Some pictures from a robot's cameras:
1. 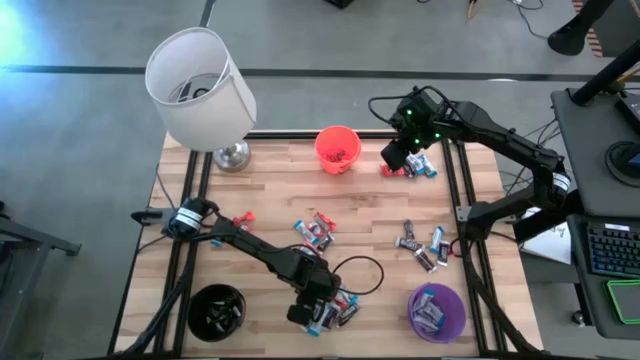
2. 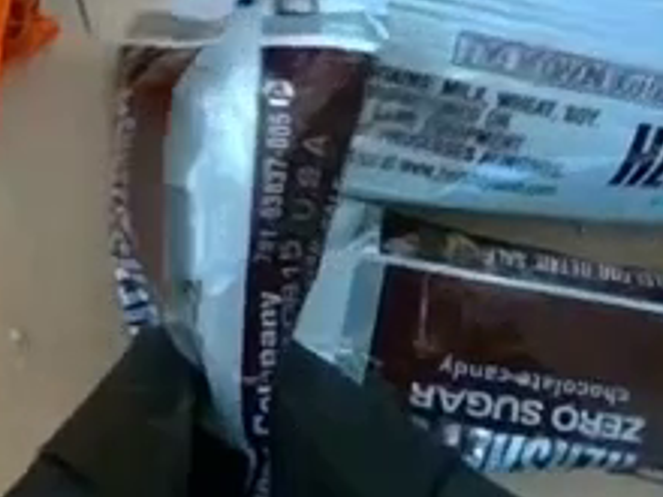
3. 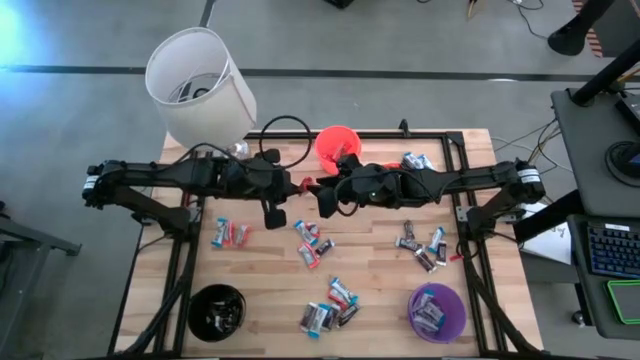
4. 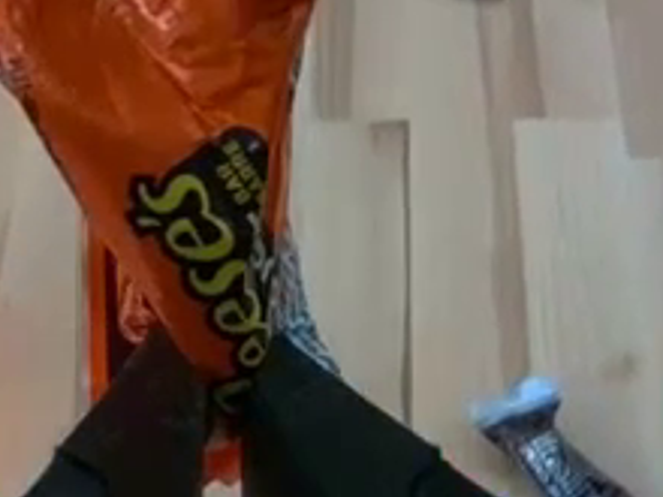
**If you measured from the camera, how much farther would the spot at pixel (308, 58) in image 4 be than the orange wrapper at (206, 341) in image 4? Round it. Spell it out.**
Fourteen inches.

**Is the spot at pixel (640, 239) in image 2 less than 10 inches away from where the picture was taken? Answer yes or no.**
Yes.

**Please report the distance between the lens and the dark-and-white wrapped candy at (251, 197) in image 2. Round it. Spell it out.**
Three inches.

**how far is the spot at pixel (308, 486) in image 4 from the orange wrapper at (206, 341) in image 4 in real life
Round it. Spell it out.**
One inch.

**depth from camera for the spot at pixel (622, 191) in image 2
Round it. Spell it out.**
Five inches.

